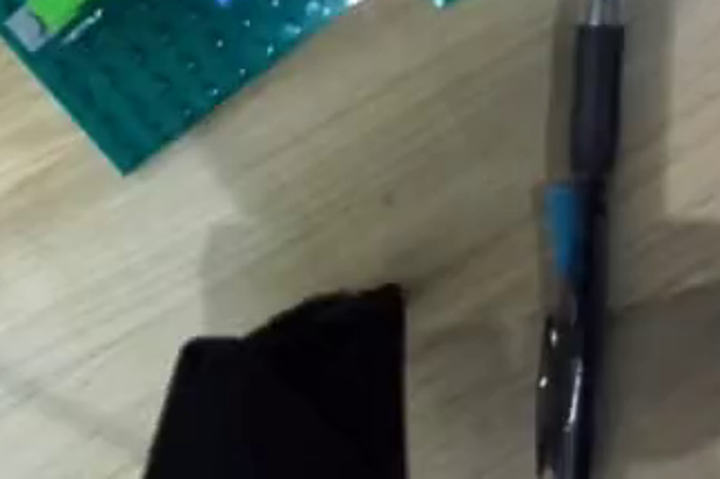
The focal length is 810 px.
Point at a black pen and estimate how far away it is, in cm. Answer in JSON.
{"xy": [576, 206], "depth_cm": 19.3}
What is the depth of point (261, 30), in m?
0.182
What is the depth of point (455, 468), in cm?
22.5
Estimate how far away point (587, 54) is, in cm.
18.2
